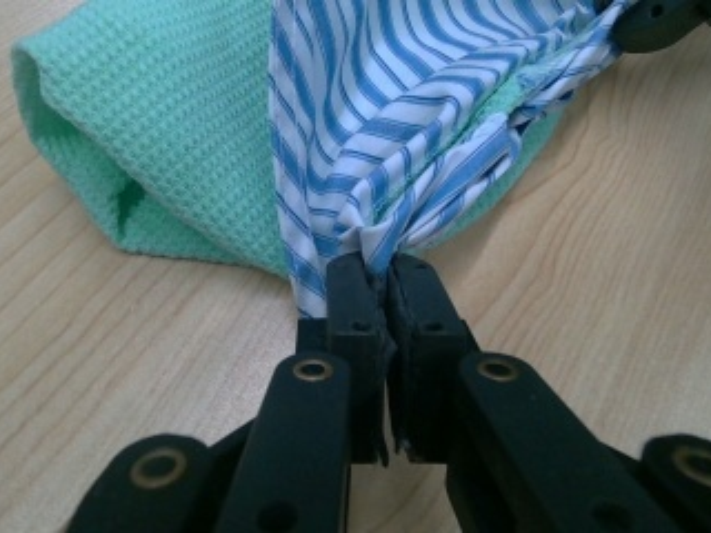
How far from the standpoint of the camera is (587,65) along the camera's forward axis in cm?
13.1

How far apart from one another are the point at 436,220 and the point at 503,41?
0.09 m

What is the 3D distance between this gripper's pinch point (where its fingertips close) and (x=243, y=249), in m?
0.03

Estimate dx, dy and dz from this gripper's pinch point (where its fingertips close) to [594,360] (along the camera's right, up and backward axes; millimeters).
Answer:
(56, -15, -7)

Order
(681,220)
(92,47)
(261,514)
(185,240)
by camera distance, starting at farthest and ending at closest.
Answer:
(681,220) → (185,240) → (92,47) → (261,514)

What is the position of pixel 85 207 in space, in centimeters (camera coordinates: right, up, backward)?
(-6.8, 1.5, -11.7)

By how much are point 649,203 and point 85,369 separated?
0.16 m

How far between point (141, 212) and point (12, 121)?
5.7 cm

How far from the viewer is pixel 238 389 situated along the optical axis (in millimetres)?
109

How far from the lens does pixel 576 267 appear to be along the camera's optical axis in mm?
131

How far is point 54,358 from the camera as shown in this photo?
0.11 m

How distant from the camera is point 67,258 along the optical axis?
0.389 feet

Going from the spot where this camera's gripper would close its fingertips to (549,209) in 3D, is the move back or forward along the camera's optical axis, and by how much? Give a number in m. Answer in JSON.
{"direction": "forward", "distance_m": 0.025}

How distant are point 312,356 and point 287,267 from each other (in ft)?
0.10

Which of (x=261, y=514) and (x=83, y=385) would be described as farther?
(x=83, y=385)

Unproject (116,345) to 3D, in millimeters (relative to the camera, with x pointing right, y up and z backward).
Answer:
(-57, -19, -111)

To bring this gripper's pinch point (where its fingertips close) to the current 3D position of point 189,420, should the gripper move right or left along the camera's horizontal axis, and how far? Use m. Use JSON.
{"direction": "left", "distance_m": 0.039}

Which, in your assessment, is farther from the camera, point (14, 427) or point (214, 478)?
point (14, 427)

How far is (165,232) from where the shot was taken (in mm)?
120

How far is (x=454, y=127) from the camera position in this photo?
4.45 inches

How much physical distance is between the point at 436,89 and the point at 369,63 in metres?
0.02

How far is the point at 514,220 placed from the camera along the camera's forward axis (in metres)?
0.14

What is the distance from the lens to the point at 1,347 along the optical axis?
0.11 metres

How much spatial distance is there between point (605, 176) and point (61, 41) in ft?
0.47

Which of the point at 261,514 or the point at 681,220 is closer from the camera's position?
the point at 261,514

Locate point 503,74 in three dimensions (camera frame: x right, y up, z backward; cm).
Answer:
(3.7, 4.8, -12.3)

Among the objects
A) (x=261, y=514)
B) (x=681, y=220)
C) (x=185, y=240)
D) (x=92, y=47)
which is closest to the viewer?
(x=261, y=514)
